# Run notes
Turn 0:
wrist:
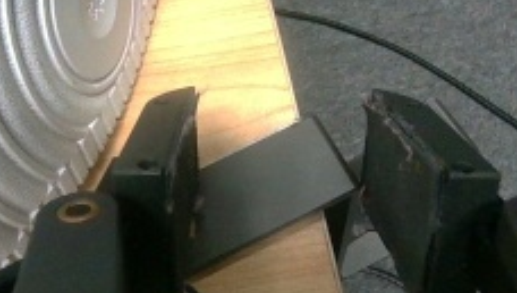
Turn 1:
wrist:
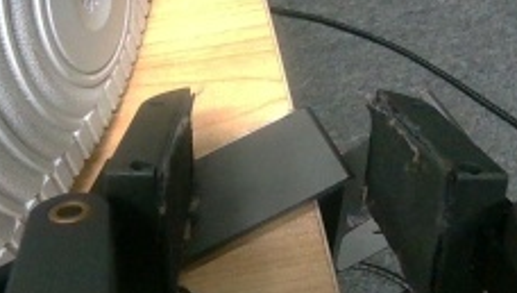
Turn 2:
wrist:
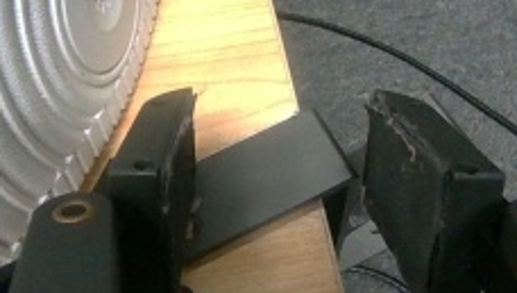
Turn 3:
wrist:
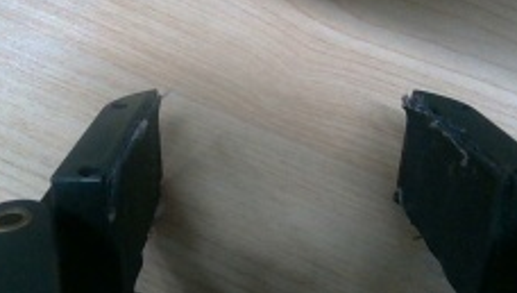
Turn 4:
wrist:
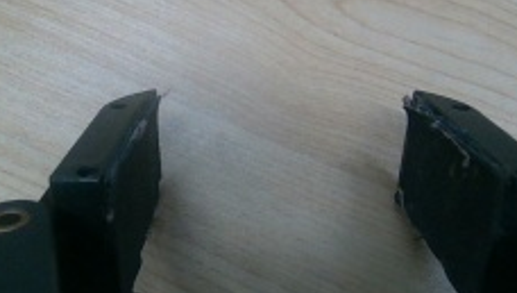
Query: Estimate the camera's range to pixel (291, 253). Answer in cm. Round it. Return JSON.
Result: {"result_cm": 12}
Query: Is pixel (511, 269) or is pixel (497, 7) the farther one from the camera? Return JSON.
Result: {"result": "pixel (497, 7)"}
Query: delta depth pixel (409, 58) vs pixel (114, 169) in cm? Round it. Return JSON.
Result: {"result_cm": 7}
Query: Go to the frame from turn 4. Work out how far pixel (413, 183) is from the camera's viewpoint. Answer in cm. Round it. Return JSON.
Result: {"result_cm": 10}
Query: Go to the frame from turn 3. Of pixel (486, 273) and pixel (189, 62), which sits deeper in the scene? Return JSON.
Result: {"result": "pixel (189, 62)"}
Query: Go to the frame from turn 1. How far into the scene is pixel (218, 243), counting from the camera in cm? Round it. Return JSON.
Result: {"result_cm": 11}
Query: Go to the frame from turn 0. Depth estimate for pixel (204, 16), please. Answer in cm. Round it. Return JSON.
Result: {"result_cm": 14}
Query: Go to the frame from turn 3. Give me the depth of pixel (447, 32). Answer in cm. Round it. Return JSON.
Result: {"result_cm": 14}
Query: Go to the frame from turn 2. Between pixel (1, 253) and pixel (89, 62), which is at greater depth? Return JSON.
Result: {"result": "pixel (89, 62)"}
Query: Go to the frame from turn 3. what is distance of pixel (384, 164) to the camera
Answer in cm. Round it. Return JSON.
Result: {"result_cm": 12}
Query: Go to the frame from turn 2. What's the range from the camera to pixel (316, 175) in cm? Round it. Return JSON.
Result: {"result_cm": 12}
